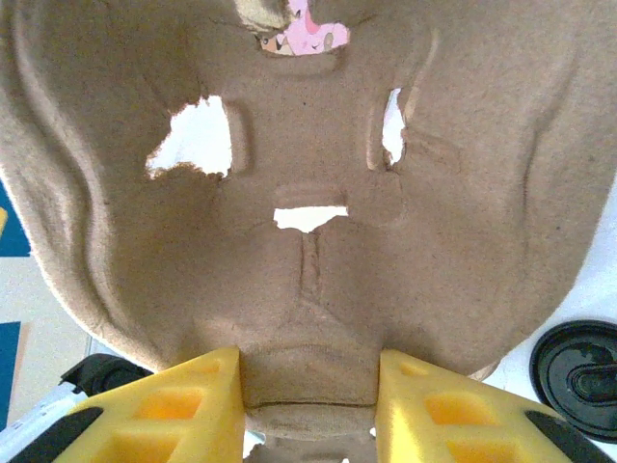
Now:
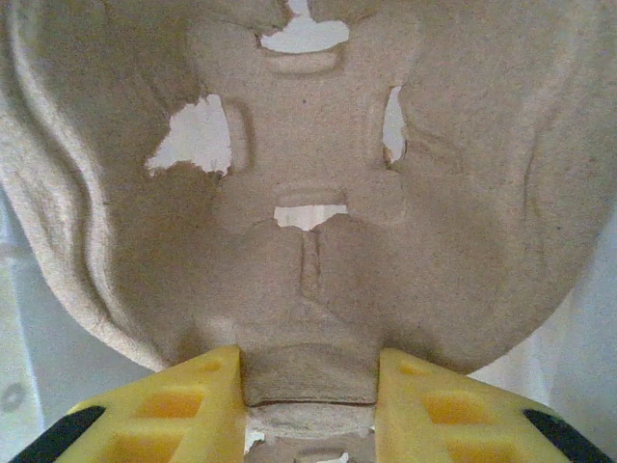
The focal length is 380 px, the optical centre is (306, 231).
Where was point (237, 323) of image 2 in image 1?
moved
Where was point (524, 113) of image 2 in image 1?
moved
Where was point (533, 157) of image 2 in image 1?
moved
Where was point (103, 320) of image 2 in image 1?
moved
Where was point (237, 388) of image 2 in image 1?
on the gripper
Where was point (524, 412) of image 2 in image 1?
on the gripper
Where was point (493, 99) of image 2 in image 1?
moved
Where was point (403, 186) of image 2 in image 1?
moved
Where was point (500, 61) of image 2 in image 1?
moved
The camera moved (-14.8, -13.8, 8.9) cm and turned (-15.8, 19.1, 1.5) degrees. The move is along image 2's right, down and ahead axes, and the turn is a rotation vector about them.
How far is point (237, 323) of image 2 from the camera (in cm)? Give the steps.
Match in image 1: it moved, so can't triangulate
Depth by eye: about 8.8 cm
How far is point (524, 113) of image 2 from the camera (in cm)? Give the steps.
Match in image 1: it moved, so can't triangulate
Depth by eye: about 6.8 cm
